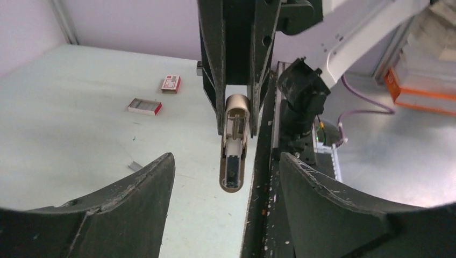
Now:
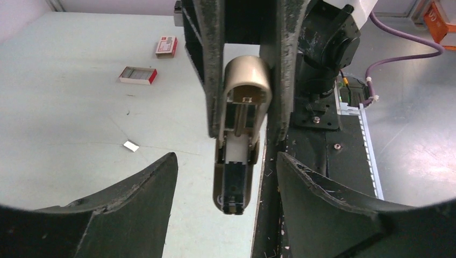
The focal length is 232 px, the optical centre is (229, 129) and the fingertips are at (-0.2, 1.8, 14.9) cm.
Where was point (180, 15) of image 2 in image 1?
[200, 70]
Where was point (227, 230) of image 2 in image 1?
[218, 245]
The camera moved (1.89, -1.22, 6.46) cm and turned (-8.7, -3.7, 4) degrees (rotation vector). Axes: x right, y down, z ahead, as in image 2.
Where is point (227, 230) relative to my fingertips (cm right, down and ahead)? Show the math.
In image 1: (218, 245)
Lens distortion: small
Without the rotation = (218, 245) rotated by (8.7, 3.7, -4) degrees = (240, 204)
Parallax in y = 204 - 230 = -26 px
Pixels from centre = 204 - 129 = 75 px
Depth = (focal length × move down - pixels from centre × move ahead) / parallax = (232 × (-1.22) - 75 × 6.46) / (-26) = (-283.04 - 484.5) / (-26) = -767.54 / (-26) = 29.5 cm
Right of the camera = (x - centre x) × depth / focal length = (227 - 229) × 29.5 / 232 = -0.3 cm
Down from the camera = (y - centre y) × depth / focal length = (230 - 129) × 29.5 / 232 = 12.8 cm
Offset = (right, down, depth) - fingertips = (-0.3, 12.8, 29.5) - (-0.2, 1.8, 14.9) = (-0.1, 11.0, 14.6) cm
If I closed now, would that point be between the fingertips? no
